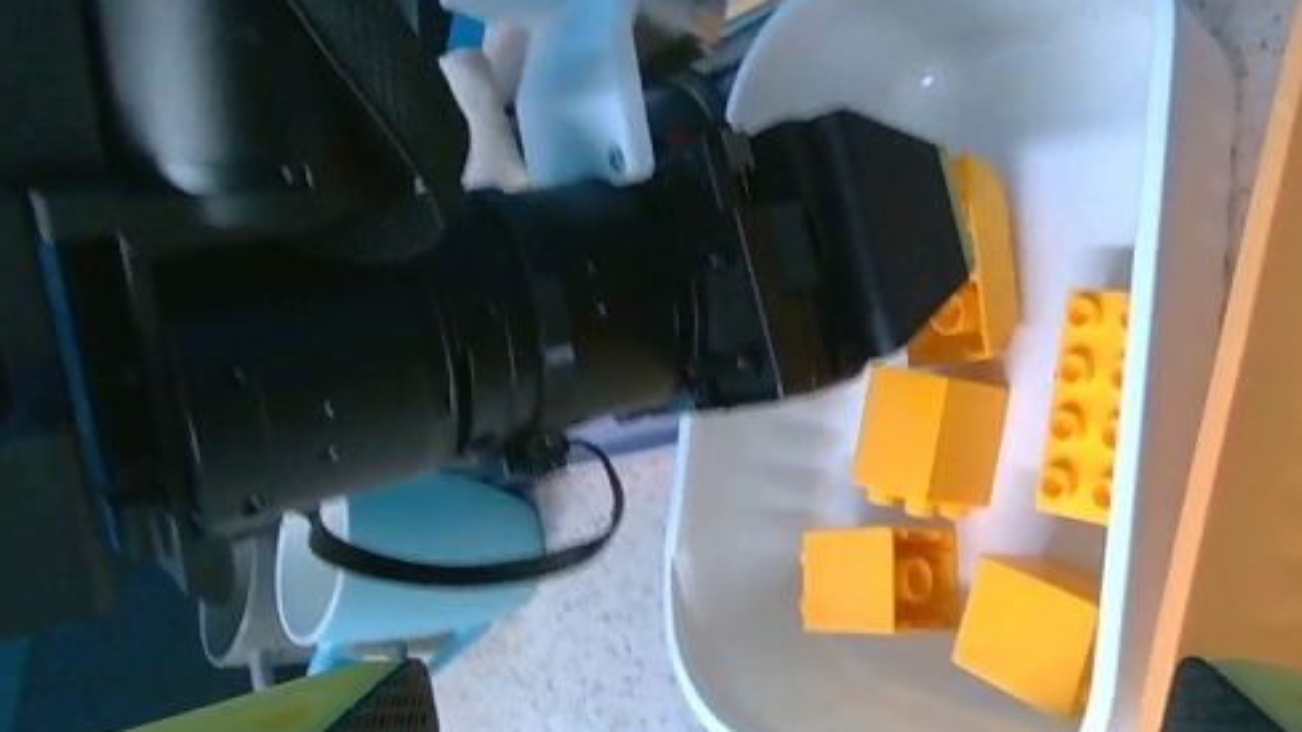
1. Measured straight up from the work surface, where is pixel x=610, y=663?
0.000 metres.
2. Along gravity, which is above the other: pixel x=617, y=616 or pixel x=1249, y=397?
Pixel x=1249, y=397.
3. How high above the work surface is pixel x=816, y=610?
0.033 metres.
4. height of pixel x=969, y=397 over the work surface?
0.025 metres.
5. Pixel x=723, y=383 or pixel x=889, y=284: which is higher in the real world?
Pixel x=723, y=383.
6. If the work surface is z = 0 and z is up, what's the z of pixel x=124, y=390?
0.244 metres.
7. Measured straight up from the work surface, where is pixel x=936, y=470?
0.031 metres.
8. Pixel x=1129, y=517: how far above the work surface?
0.066 metres.
